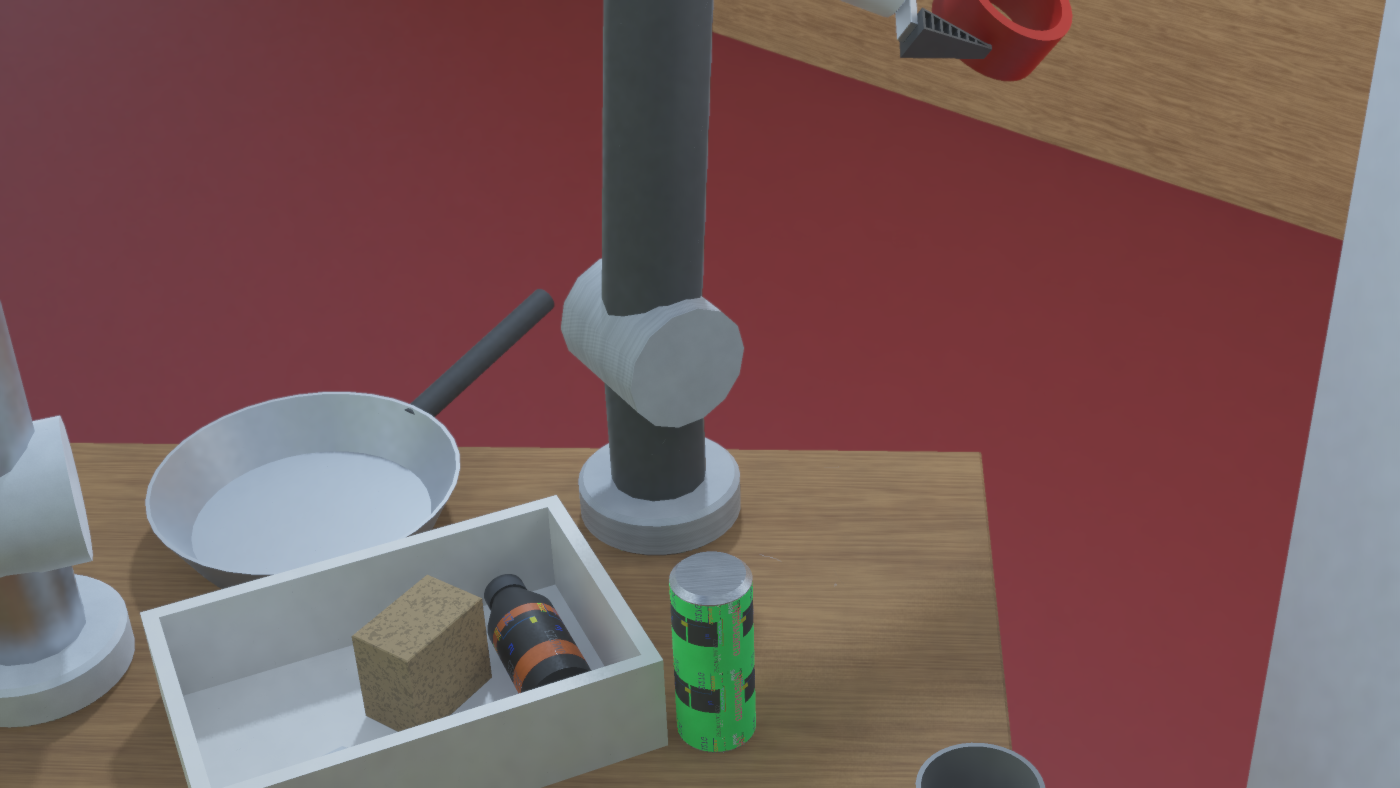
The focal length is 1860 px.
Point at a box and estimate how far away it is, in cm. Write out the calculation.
Location: (422, 655)
Edges: (356, 663), (487, 640)
Size in the image = √((487 − 356)² + (663 − 640)²) = 133 px
True size ≈ 9.1 cm
Distance from the camera = focal length × true size ÷ size in the image = 1860 × 9.1 ÷ 133 = 127.3 cm
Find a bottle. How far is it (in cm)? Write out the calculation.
Location: (530, 636)
Edges: (495, 649), (558, 615)
Size in the image = √((558 − 495)² + (649 − 615)²) = 72 px
True size ≈ 4.9 cm
Distance from the camera = focal length × true size ÷ size in the image = 1860 × 4.9 ÷ 72 = 126.6 cm
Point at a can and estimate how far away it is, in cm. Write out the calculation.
Location: (713, 651)
Edges: (673, 653), (753, 651)
Size in the image = √((753 − 673)² + (653 − 651)²) = 80 px
True size ≈ 5.1 cm
Distance from the camera = focal length × true size ÷ size in the image = 1860 × 5.1 ÷ 80 = 118.6 cm
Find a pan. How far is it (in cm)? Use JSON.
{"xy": [317, 472], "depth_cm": 150.9}
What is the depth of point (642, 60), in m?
1.224
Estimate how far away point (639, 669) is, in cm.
119.3
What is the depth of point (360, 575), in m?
1.302
